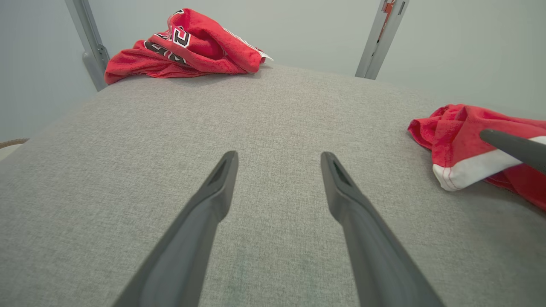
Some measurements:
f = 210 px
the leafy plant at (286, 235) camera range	not visible
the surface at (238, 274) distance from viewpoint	0.147 meters
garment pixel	(461, 128)
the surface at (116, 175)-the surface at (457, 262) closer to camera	the surface at (457, 262)
